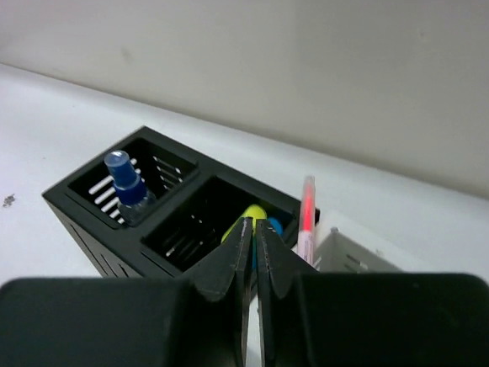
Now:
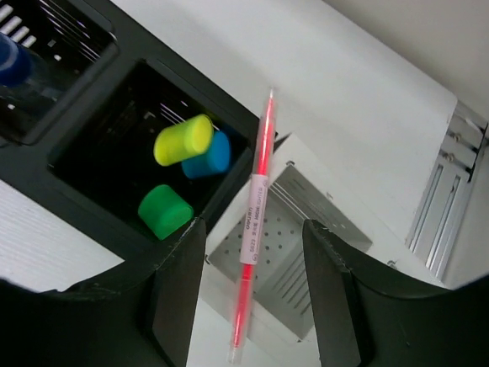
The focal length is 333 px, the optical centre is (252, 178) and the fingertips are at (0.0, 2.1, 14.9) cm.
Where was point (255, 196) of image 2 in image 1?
[302, 248]
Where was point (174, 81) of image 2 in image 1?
[235, 184]
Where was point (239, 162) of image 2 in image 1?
[287, 229]
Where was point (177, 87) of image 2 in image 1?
[237, 187]
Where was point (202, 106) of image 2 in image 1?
[257, 198]
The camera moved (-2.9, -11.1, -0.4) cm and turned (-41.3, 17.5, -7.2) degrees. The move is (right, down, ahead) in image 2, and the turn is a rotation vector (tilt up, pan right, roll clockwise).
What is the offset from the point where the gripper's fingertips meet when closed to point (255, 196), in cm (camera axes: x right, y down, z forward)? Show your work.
Same point in image 1: (302, 248)
Lens distortion: small
Corrected for the turn = (302, 248) rotated by (41.3, -17.5, 7.2) degrees = (202, -12)
Shift in y = -12 − 196 = -208 px
Pixels from centre = -12 − 178 = -190 px
Depth = (focal length × move down − pixels from centre × move ahead) / shift = (333 × (-11.1) − (-190) × (-0.4)) / (-208) = (-3696.3 − 76) / (-208) = -3772.3 / (-208) = 18.1 cm
Right of the camera = (x − centre x) × depth / focal length = (255 − 252) × 18.1 / 333 = 0.2 cm
Down from the camera = (y − centre y) × depth / focal length = (196 − 178) × 18.1 / 333 = 1.0 cm
Offset = (right, down, depth) − fingertips = (0.2, 1.0, 18.1) − (0.0, 2.1, 14.9) = (0.2, -1.1, 3.2) cm
If I closed now, would that point be between the fingertips? no
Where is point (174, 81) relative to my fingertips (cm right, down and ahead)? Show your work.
Same point in image 1: (235, 184)
Lens distortion: small
Corrected for the turn = (235, 184) rotated by (41.3, -17.5, 7.2) degrees = (118, -131)
Shift in y = -131 − 81 = -212 px
Pixels from centre = -131 − 178 = -309 px
Depth = (focal length × move down − pixels from centre × move ahead) / shift = (333 × (-11.1) − (-309) × (-0.4)) / (-212) = (-3696.3 − 123.6) / (-212) = -3819.9 / (-212) = 18.0 cm
Right of the camera = (x − centre x) × depth / focal length = (174 − 252) × 18.0 / 333 = -4.2 cm
Down from the camera = (y − centre y) × depth / focal length = (81 − 178) × 18.0 / 333 = -5.2 cm
Offset = (right, down, depth) − fingertips = (-4.2, -5.2, 18.0) − (0.0, 2.1, 14.9) = (-4.2, -7.3, 3.1) cm
If I closed now, would that point be between the fingertips? no
